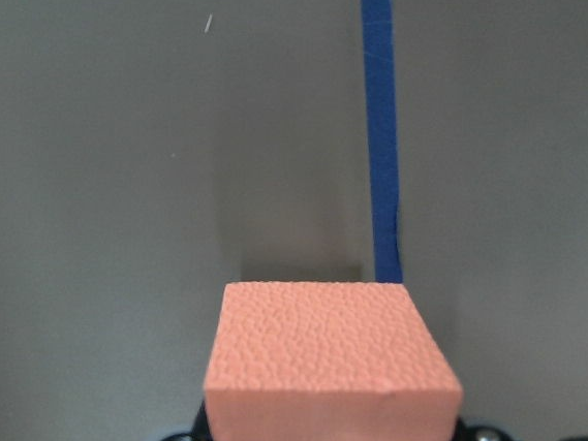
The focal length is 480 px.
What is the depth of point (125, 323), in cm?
17.8
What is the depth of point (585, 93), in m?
0.162
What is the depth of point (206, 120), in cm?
16.4
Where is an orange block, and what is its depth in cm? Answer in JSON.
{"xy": [329, 374], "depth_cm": 10.9}
